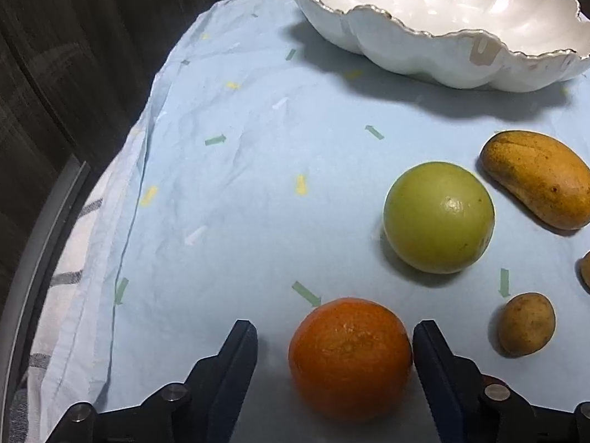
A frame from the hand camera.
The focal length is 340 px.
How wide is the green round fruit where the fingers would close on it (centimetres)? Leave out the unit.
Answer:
4.6
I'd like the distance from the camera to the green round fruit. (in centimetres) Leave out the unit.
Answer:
12.4
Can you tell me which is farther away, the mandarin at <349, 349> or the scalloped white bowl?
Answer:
scalloped white bowl
